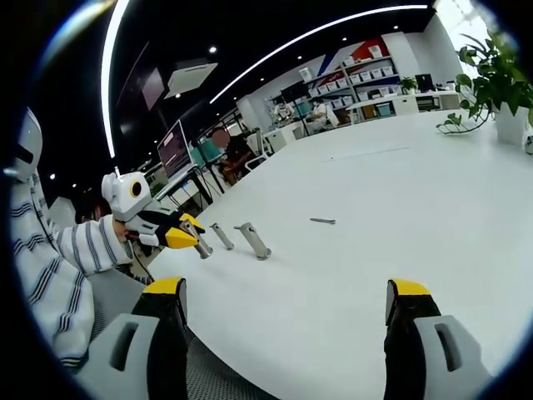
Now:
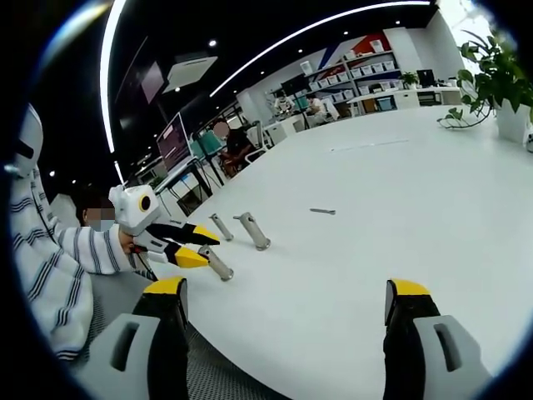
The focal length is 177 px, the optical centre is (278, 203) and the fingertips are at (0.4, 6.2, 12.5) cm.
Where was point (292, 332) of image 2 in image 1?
[291, 339]
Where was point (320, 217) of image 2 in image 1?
[320, 226]
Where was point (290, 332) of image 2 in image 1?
[289, 339]
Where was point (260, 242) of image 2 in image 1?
[260, 252]
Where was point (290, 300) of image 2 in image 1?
[289, 308]
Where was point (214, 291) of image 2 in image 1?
[214, 297]
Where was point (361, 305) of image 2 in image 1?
[359, 310]
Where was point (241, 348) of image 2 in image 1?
[240, 355]
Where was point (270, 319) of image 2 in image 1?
[269, 326]
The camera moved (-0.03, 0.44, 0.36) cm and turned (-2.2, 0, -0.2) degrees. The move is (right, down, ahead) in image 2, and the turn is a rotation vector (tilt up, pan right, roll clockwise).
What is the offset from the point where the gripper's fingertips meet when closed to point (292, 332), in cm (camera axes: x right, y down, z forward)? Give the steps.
Match in image 1: (291, 339)
Lens distortion: too large to triangulate
Depth by eye ≈ 14.3 cm
Right of the camera ≈ 1.5 cm
Down from the camera ≈ 13.0 cm
From the fingertips = (right, down, depth) - fingertips = (1.5, 13.0, 14.3) - (0.4, 6.2, 12.5) = (1.1, 6.8, 1.8) cm
Between the fingers? no
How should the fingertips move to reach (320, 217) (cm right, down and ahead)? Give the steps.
Match in image 1: (320, 226)
Lens distortion: small
With the camera's turn undone = (320, 226) rotated by (2.2, 0, 0.2) degrees = (320, 219)
Disparity in y = 219 - 217 = 2 px, too small to triangulate
Depth by eye ≈ 28.9 cm
Right of the camera ≈ 7.1 cm
Down from the camera ≈ 2.3 cm
From the fingertips = (right, down, depth) - fingertips = (7.1, 2.3, 28.9) - (0.4, 6.2, 12.5) = (6.7, -3.9, 16.4) cm
Between the fingers? no
